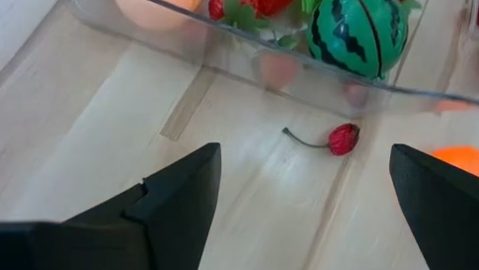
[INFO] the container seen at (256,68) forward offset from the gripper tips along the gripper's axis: 11.7 cm
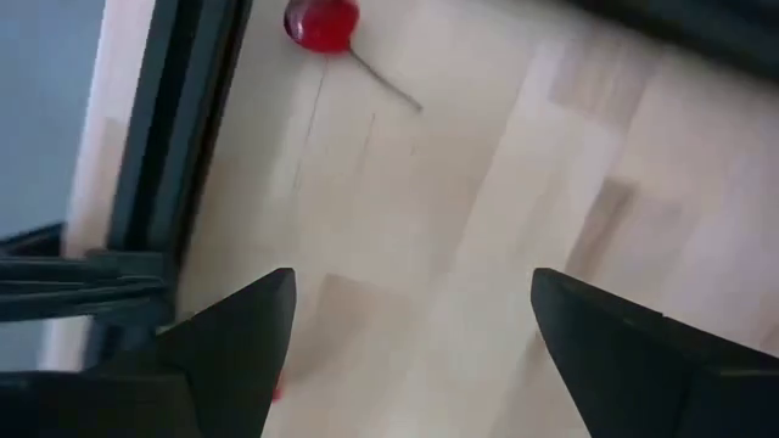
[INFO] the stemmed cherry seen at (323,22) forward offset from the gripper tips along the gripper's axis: 4.2 cm
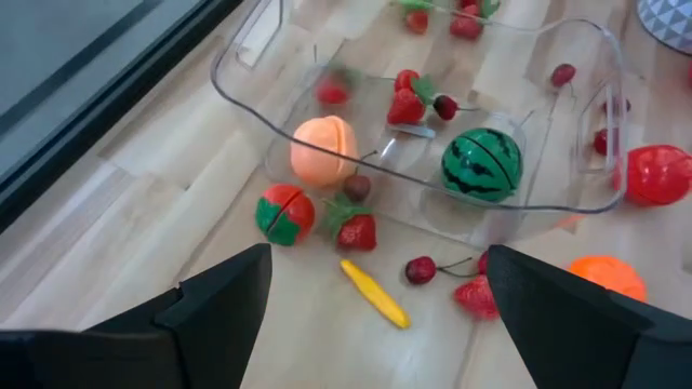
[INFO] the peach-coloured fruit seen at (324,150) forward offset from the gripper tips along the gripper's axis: 16.1 cm
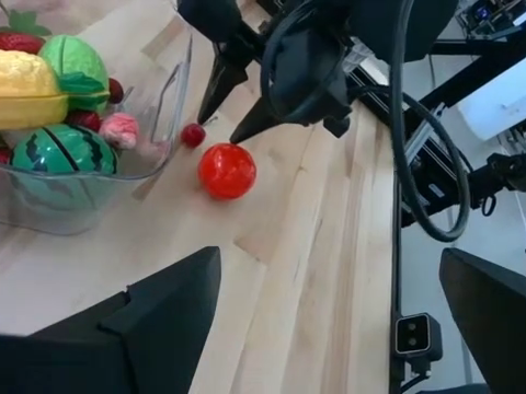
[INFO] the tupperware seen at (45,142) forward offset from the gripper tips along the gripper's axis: 10.9 cm
